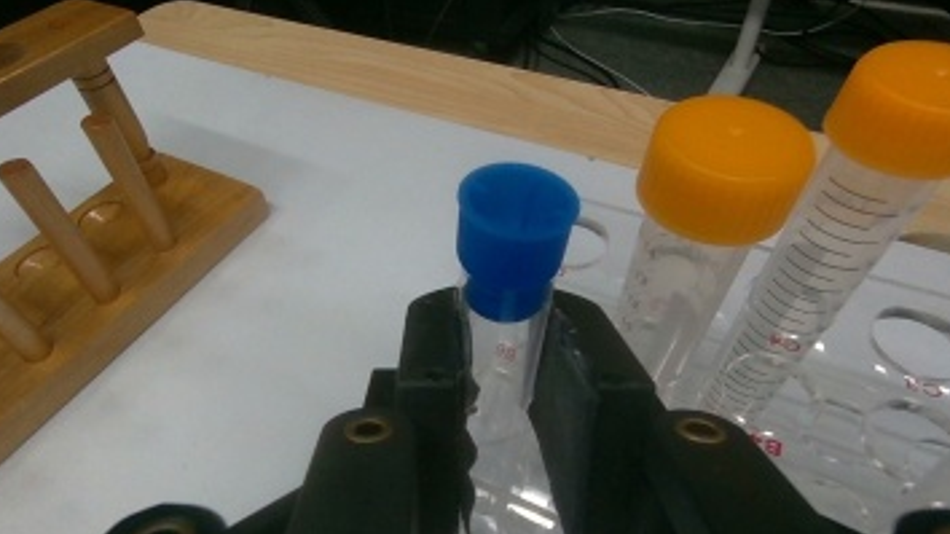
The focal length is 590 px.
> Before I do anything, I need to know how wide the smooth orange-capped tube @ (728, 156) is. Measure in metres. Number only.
0.020
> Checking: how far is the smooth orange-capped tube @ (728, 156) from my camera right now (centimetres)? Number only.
7.4
